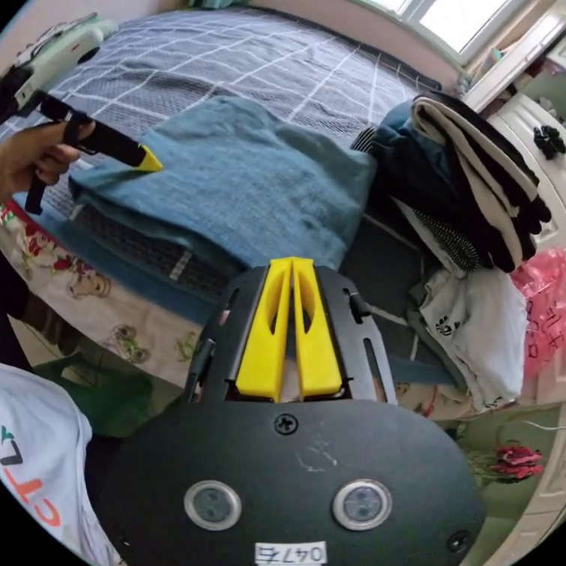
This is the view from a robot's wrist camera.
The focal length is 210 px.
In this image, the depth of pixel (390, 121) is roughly 0.20 m.
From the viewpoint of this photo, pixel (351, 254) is 0.29 m away.
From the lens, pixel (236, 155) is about 0.22 m away.
